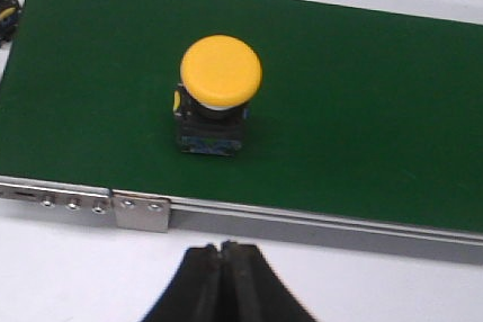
From the image, the width of the yellow button at (221,70) is estimated at 4.0 centimeters.
The Euclidean distance from the yellow button at (221,70) to the green conveyor belt at (401,118) measures 13.7 centimeters.
As for the yellow button at (221,70) and the green conveyor belt at (401,118), the farther away is the green conveyor belt.
